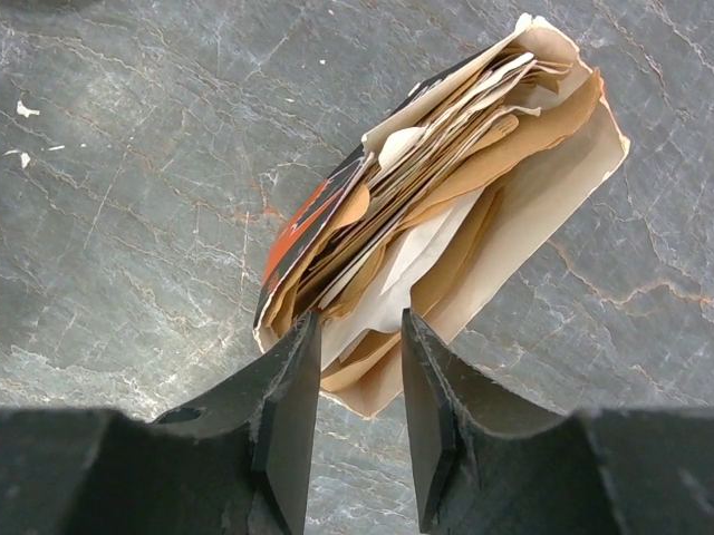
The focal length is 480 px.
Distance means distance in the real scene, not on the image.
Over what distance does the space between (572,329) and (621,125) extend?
13.4 cm

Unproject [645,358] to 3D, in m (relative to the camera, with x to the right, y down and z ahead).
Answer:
(0.204, 0.064, 0.335)

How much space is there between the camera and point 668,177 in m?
0.308

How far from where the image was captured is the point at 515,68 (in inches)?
5.99

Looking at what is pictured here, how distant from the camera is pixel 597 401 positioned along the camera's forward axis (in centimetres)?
33.7

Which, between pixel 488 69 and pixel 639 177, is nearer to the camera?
pixel 488 69

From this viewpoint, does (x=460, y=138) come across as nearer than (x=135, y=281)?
Yes

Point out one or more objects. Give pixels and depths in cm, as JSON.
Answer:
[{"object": "filters", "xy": [431, 188], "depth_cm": 16.0}]

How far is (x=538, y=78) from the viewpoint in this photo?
159 mm

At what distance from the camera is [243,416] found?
7.3 centimetres

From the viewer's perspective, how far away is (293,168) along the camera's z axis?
0.274 m

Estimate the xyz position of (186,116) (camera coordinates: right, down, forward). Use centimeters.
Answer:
(-9.1, -8.1, 26.0)

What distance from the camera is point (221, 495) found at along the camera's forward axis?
0.179ft

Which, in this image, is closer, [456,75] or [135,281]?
[456,75]

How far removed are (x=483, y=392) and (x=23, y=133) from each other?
27.2 centimetres

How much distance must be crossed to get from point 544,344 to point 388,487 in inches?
5.65

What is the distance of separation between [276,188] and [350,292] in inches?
5.00

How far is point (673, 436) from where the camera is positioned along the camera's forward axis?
32mm
